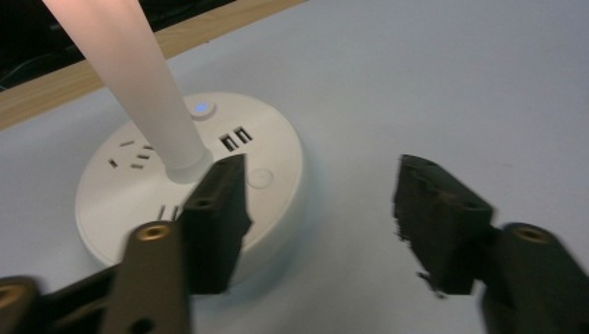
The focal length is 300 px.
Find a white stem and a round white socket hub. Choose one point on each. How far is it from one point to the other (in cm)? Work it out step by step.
White stem: pixel (104, 24), depth ≈ 8.6 cm
Round white socket hub: pixel (129, 196), depth ≈ 14.5 cm
Offset in the image plane ≈ 6.1 cm
Depth offset = 14.5 − 8.6 = 5.9 cm
Straight-line distance = √(offset in the image plane² + depth offset²) = √(6.1² + 5.9²) = 8.5 cm
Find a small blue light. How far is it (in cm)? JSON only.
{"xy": [202, 107], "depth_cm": 17.7}
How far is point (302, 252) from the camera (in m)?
0.15
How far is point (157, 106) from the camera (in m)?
0.11
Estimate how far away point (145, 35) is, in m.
0.10
